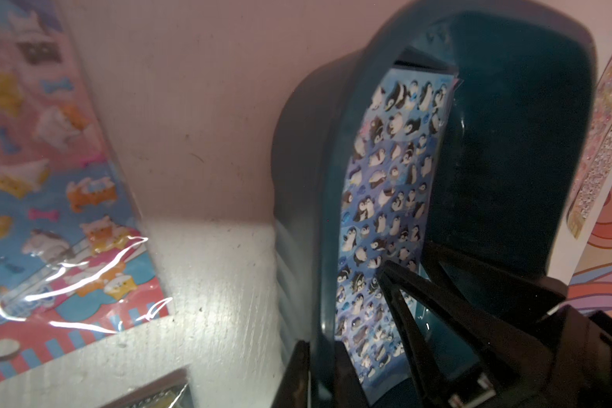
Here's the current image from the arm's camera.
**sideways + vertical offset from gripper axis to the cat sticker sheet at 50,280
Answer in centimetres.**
Shift 9.0 cm to the left and 2.8 cm up.

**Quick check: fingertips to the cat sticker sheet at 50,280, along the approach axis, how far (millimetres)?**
Approx. 6 mm.

